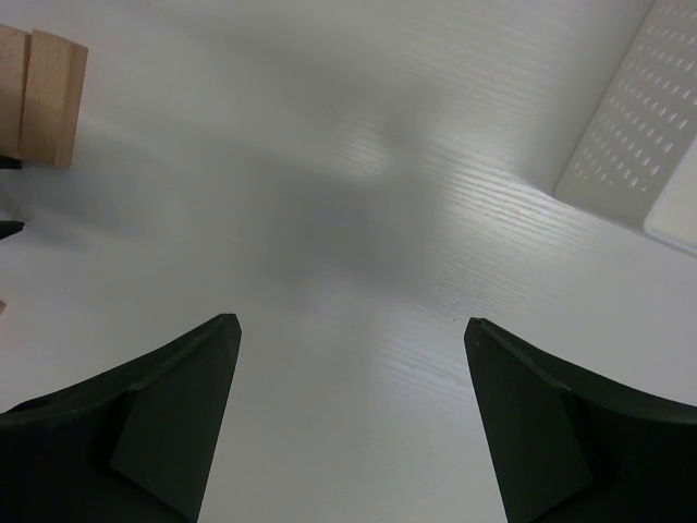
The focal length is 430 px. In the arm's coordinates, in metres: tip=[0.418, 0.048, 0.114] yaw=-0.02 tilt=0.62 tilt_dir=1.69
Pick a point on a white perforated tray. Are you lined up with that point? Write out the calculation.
White perforated tray: pixel (630, 173)
Where the gripper would land, going straight down: (370, 253)
Gap right in the image ≈ 0.114 m
Gap up in the image ≈ 0.051 m
Image right, in the arm's axes = (cos(yaw), sin(yaw)) = (cos(-0.02), sin(-0.02)) = (1.000, -0.020)
Image up, in the arm's axes = (-sin(yaw), cos(yaw)) = (0.020, 1.000)
Move = gap right × image right + gap up × image up = 0.114 × (1.000, -0.020) + 0.051 × (0.020, 1.000) = (0.115, 0.049) m
Goal = tip + move = (0.418, 0.048) + (0.115, 0.049) = (0.533, 0.097) m
Length of the move = √(0.115² + 0.049²) = 0.125 m
Lined up (within 0.02 m)? 0.125 ≥ 0.02, so no
